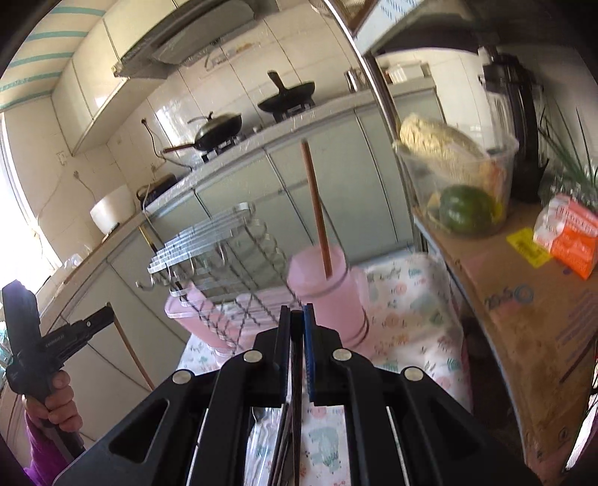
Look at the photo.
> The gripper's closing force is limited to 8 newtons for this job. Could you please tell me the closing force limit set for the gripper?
The gripper's closing force is limited to 8 newtons.
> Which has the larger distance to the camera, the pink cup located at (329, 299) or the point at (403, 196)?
the point at (403, 196)
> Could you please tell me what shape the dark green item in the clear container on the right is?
It is rounded, roughly oval.
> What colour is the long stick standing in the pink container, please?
Reddish brown.
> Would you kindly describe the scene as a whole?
This is a kitchen seen at a tilt, with pans on a stove along the back counter and pale cabinets below and above it. In the middle, a wire rack and pink containers sit on a patterned cloth, while a cardboard surface on the right holds a clear container of food and some packets. Black gripper parts fill the bottom of the view, and a hand holds a black device on the left.
